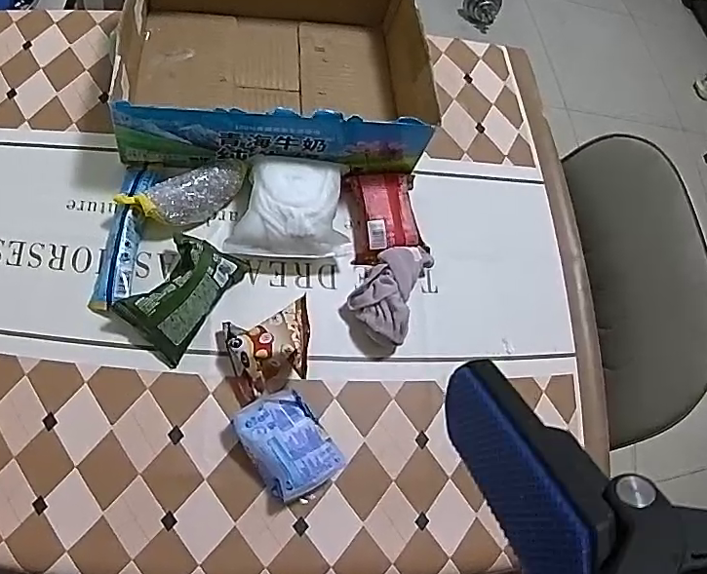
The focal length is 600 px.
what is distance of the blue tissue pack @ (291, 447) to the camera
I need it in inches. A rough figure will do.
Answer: The blue tissue pack @ (291, 447) lies at roughly 20 in from the camera.
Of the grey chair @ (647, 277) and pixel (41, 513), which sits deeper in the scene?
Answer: Of the grey chair @ (647, 277) and pixel (41, 513), the one with the larger depth is the grey chair @ (647, 277).
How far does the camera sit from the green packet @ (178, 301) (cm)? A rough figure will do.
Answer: Seen from the camera, the green packet @ (178, 301) lies at a depth of 53 cm.
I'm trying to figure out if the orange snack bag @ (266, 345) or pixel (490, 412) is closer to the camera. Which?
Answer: Depth-wise, of the orange snack bag @ (266, 345) and pixel (490, 412), the nearer is pixel (490, 412).
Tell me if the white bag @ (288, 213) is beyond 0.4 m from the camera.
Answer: yep
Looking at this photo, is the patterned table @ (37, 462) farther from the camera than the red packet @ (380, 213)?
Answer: nope
